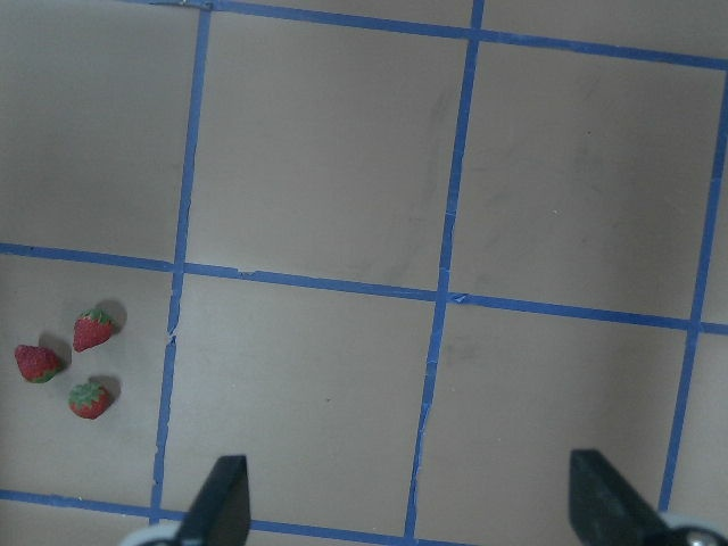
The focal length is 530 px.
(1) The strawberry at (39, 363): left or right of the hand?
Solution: Left, that's it.
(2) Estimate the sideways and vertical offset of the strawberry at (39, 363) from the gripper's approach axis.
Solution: Go 30.4 cm left and 5.3 cm down.
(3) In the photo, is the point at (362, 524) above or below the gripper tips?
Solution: In the photo, the point at (362, 524) is below the gripper tips.
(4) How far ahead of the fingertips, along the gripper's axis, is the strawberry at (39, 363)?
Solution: Around 29.9 cm forward.
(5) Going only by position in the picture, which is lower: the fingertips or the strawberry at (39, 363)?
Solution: In the picture, the fingertips appear lower than the strawberry at (39, 363).
